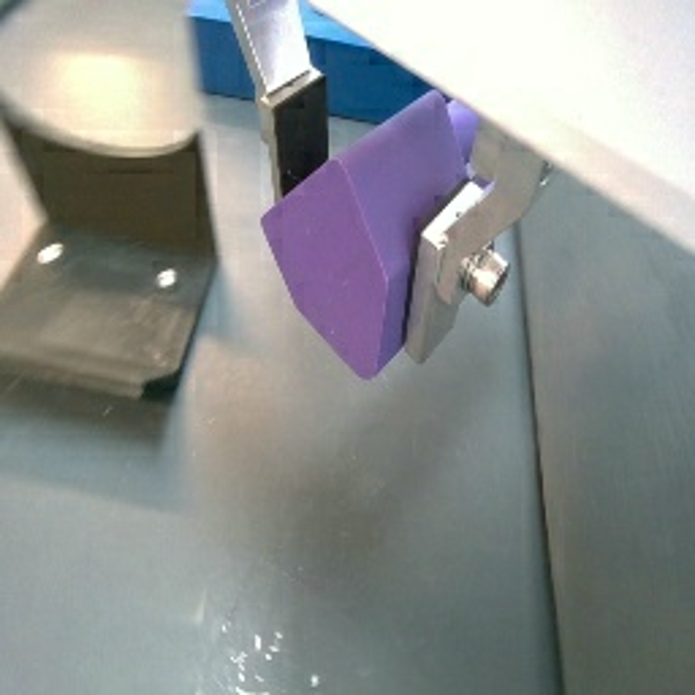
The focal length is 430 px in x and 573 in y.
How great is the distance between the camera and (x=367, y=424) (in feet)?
0.79

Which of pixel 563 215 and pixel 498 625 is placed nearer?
pixel 498 625

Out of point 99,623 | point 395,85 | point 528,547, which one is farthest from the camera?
point 395,85

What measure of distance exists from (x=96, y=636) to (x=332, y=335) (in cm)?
15.2

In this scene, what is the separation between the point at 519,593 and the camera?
0.669 feet

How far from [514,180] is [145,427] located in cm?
20.9

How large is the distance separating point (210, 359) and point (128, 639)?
11.4 centimetres

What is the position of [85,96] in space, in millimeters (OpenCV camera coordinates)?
(-219, -163, 362)

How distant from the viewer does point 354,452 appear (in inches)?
9.10

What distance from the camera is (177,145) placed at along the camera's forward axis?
0.764 feet

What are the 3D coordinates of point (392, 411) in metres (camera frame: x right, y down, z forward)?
(0.030, 0.028, 0.244)

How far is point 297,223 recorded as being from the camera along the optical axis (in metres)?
0.12

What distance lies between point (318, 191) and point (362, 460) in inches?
5.62

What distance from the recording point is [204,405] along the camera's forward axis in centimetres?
23.7

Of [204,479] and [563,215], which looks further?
[563,215]

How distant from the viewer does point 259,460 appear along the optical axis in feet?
0.74

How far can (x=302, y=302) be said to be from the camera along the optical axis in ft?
0.45

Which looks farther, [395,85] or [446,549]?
[395,85]

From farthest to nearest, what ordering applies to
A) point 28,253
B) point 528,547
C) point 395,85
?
point 395,85 > point 28,253 > point 528,547

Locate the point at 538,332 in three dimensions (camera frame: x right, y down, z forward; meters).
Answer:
(0.124, -0.007, 0.263)

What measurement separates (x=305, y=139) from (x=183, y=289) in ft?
0.52

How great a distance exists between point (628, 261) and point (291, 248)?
20.8 cm

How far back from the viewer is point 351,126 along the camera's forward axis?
1.213 ft
